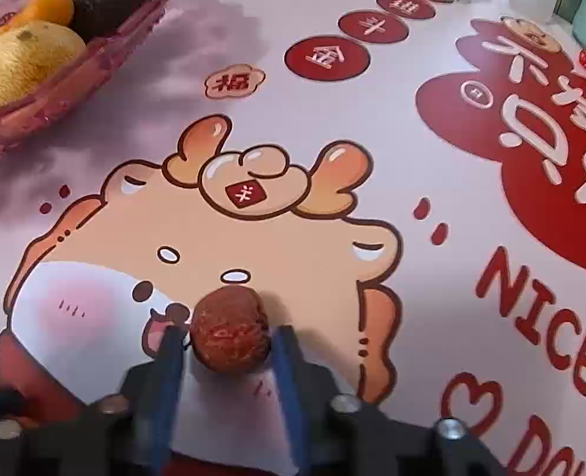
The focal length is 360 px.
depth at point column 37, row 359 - 12 centimetres
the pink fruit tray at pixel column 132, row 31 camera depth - 13 centimetres
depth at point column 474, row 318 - 14 centimetres
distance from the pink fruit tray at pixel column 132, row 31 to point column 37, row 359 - 16 centimetres
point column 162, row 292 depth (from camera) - 14 centimetres
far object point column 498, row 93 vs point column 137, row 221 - point column 498, row 93
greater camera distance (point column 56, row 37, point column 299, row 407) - point column 56, row 37
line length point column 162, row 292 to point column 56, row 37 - 14 centimetres
